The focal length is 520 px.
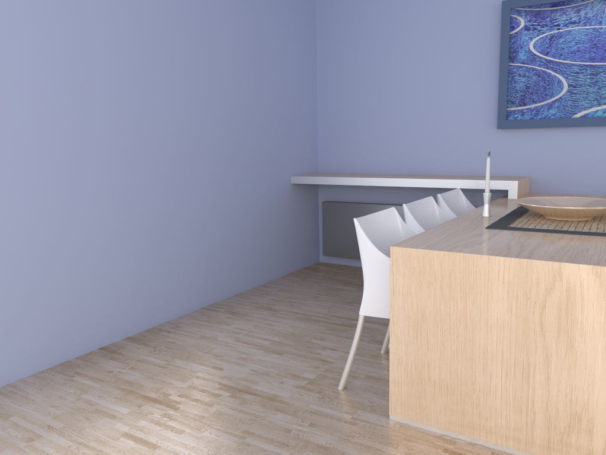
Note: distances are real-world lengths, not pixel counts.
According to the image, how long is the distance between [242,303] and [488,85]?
244 centimetres

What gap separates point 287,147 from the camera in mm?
4401

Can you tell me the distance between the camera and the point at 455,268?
190cm

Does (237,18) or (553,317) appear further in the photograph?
(237,18)

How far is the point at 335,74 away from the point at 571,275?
3331 mm

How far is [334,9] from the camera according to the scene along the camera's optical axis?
4.54 meters

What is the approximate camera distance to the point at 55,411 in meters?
2.26

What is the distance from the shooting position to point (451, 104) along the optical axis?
4125 millimetres

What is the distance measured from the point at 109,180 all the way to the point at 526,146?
9.56 ft

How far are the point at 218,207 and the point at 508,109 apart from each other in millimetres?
2228

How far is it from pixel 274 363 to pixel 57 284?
120 centimetres

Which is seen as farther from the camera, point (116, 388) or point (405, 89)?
point (405, 89)

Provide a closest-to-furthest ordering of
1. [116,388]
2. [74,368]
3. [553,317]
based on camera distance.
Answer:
1. [553,317]
2. [116,388]
3. [74,368]

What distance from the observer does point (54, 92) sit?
2.63 meters

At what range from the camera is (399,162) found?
4.42 m

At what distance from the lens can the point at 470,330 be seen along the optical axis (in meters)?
1.91

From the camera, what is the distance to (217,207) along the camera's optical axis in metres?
3.71

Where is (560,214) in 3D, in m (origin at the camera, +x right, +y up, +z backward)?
(1.23, 0.06, -2.50)

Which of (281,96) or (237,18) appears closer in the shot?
(237,18)

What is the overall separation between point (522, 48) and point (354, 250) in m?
2.08

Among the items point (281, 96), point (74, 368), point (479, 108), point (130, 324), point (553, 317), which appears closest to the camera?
point (553, 317)

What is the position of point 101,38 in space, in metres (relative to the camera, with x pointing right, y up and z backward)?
(-1.09, 1.02, -2.83)

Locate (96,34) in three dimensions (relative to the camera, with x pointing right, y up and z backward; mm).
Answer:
(-1103, 1033, -2807)
